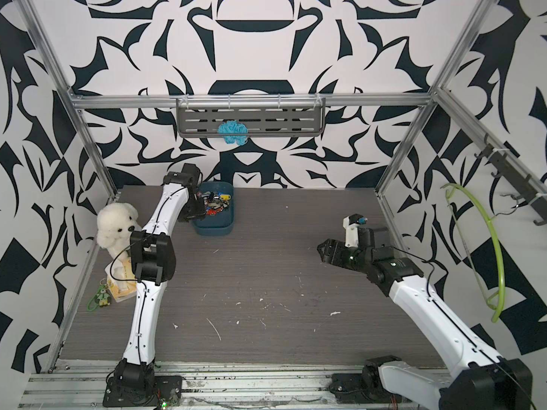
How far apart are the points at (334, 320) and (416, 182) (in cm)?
60.2
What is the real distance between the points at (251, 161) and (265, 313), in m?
0.60
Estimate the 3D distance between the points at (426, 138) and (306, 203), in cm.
48.1
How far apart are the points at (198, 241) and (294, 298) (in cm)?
39.9
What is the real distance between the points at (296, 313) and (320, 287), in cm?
12.7
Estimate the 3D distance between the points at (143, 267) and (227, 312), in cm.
35.4
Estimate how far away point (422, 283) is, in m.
0.54
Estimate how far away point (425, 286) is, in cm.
53.2
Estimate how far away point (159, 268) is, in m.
0.66
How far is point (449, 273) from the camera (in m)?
0.89
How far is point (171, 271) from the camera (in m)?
0.71
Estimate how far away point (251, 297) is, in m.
0.92
